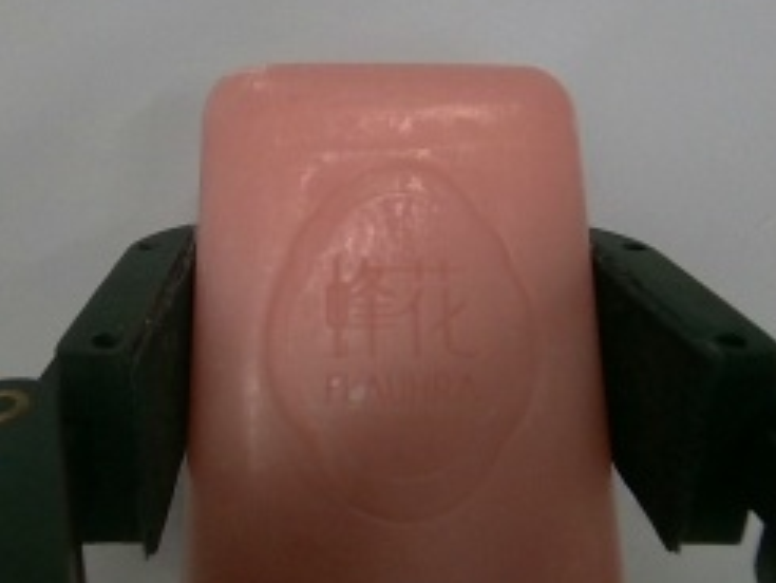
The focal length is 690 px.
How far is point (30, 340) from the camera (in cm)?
11.1
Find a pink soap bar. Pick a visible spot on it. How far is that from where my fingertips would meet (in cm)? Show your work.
Where the fingertips would meet: at (369, 283), depth ≈ 11.4 cm
Pink soap bar: at (400, 499), depth ≈ 7.7 cm
Forward = object depth - fingertip depth = 7.7 - 11.4 = -3.7 cm
Right of the fingertips ≈ 0.1 cm
Down from the fingertips ≈ 2.2 cm
Total distance = sqrt(forward^2 + right^2 + down^2) = sqrt((-3.7)^2 + 0.1^2 + 2.2^2) = 4.3 cm
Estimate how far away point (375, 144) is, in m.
0.086
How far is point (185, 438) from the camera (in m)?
0.083
